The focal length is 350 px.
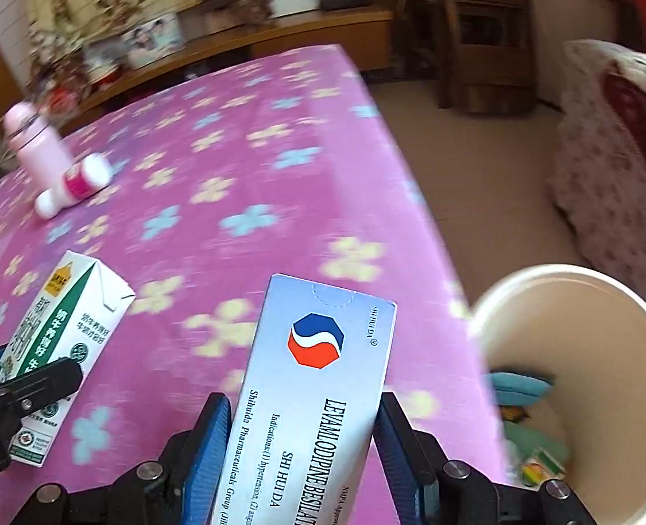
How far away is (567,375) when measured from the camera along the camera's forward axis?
0.37m

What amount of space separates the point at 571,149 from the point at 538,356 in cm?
58.8

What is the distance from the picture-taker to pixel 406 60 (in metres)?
1.46

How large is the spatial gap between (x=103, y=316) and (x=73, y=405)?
10.1cm

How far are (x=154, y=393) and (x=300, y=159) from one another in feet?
0.79

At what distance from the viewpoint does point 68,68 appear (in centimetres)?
108.5

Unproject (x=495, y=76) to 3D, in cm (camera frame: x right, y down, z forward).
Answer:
(64.3, -71.3, 107.8)

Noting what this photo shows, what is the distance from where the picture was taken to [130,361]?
0.21 m

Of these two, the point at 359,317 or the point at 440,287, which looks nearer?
the point at 359,317

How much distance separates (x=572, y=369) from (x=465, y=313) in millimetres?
303

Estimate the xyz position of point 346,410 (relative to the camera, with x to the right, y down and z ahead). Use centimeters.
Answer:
(0.8, 4.5, 10.3)

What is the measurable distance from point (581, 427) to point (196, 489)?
0.52m

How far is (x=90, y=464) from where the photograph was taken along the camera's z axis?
0.521 feet

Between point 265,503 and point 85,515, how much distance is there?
0.06 metres

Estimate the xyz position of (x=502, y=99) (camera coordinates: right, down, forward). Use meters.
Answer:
(0.691, -0.649, 1.140)

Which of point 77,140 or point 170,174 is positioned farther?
point 77,140

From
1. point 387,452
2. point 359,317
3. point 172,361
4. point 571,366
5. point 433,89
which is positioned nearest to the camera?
point 387,452

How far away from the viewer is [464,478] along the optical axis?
0.07 m

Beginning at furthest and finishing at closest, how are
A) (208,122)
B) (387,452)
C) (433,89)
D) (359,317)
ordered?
(433,89), (208,122), (359,317), (387,452)

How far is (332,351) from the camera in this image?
11.0cm

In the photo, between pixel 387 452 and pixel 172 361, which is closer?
pixel 387 452

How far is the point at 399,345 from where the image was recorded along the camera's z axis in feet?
0.61

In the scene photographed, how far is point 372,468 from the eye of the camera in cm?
14.5
